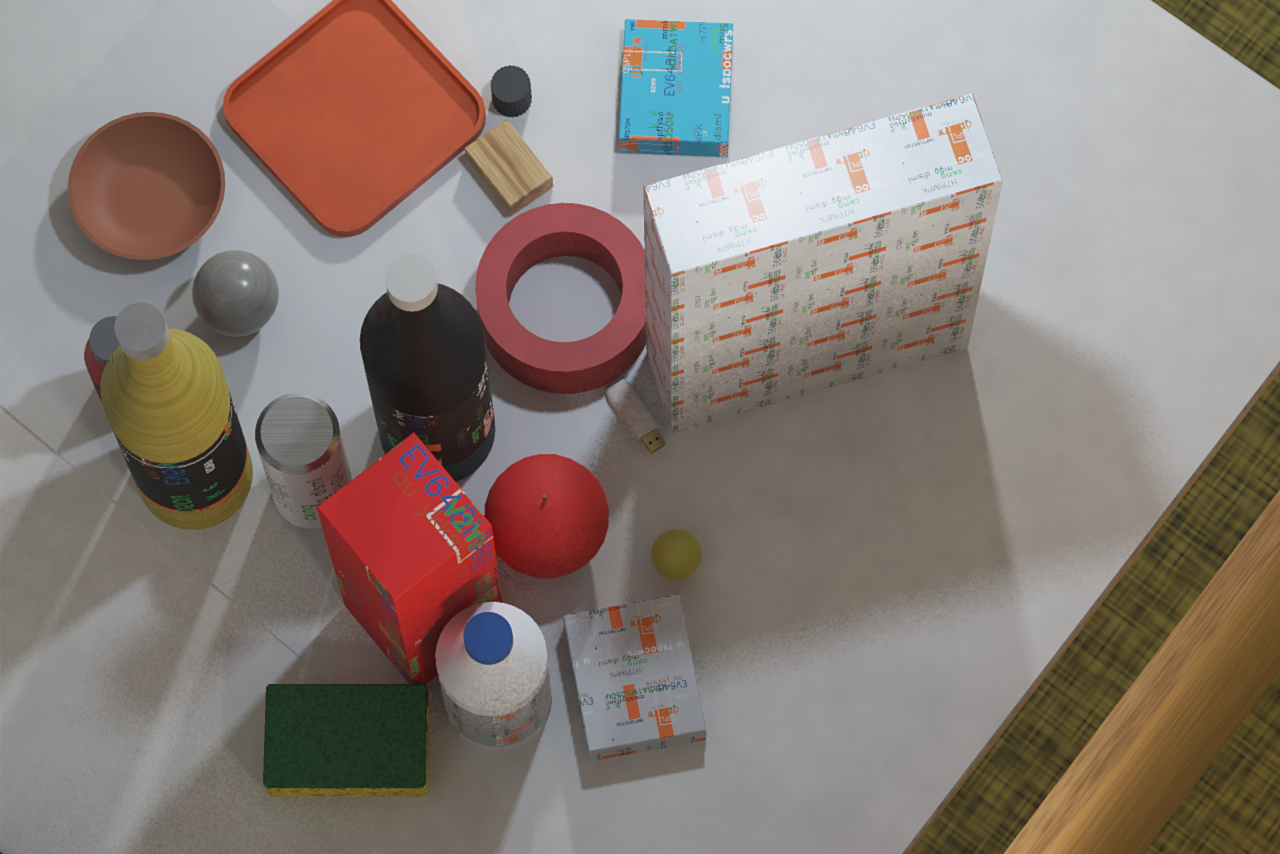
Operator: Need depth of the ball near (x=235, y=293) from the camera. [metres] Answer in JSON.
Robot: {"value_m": 2.77}
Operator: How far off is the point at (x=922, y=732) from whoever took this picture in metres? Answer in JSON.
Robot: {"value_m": 2.74}
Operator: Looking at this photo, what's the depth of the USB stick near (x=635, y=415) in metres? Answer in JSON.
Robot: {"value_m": 2.79}
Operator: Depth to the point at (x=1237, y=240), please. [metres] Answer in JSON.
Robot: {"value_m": 2.83}
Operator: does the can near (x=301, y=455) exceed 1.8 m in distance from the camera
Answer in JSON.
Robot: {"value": true}
